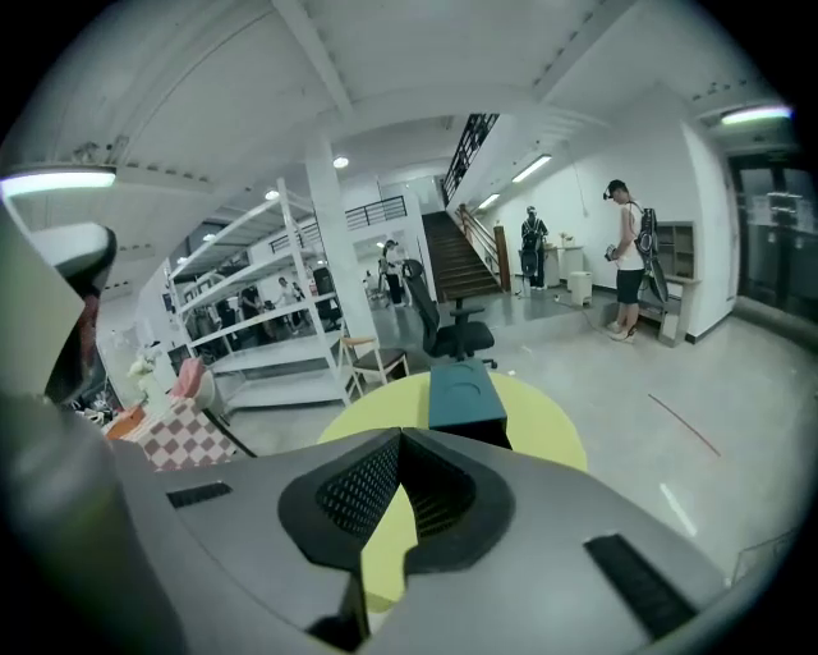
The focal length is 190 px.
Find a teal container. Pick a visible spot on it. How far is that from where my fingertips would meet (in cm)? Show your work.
Where the fingertips would meet: at (392, 421), depth: about 10.7 cm
Teal container: at (464, 393), depth: about 40.7 cm
Forward = object depth - fingertip depth = 40.7 - 10.7 = 30.0 cm
Right of the fingertips: about 14.0 cm
Down from the fingertips: about 8.7 cm
Straight-line distance = sqrt(forward^2 + right^2 + down^2) = sqrt(30.0^2 + 14.0^2 + 8.7^2) = 34.2 cm
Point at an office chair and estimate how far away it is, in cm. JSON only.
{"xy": [447, 334], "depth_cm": 158.7}
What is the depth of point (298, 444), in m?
1.303
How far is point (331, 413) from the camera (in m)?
1.624
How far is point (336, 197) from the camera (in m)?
1.514
